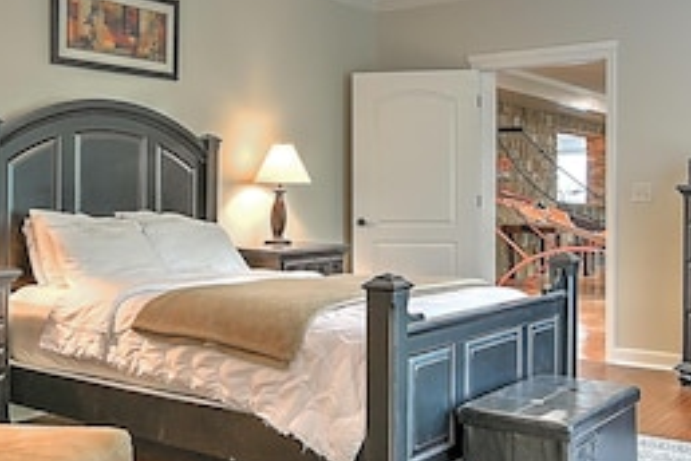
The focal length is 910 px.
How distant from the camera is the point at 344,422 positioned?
2990mm

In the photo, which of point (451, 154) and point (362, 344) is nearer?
point (362, 344)

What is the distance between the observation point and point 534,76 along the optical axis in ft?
31.2

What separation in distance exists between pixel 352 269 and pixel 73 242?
9.95 ft

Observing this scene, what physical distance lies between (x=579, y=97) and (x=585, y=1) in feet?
16.2

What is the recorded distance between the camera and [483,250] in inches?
259

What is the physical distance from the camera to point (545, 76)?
31.6ft

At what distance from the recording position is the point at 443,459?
320 cm

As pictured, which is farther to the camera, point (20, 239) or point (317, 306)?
point (20, 239)

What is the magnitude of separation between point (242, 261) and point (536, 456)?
2347 mm

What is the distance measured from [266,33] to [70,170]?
1.95 m

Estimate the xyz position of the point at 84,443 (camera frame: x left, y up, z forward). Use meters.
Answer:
(0.75, -0.61, 2.55)

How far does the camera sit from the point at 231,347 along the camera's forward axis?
3211 mm

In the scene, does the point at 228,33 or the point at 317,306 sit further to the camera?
the point at 228,33

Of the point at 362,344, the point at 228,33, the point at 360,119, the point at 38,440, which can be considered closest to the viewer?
the point at 38,440

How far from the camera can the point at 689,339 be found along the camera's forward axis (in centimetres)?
556

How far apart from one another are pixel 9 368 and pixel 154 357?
0.90 metres

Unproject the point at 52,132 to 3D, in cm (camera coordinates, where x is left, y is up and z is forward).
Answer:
(149, 50, 446)

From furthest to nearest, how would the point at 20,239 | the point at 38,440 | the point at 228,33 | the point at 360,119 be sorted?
the point at 360,119, the point at 228,33, the point at 20,239, the point at 38,440

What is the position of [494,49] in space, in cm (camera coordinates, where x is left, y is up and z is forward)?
(-105, 131, 661)

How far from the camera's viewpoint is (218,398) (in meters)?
3.26

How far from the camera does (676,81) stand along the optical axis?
5.96 meters

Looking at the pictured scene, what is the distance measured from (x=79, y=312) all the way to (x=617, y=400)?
2117 millimetres
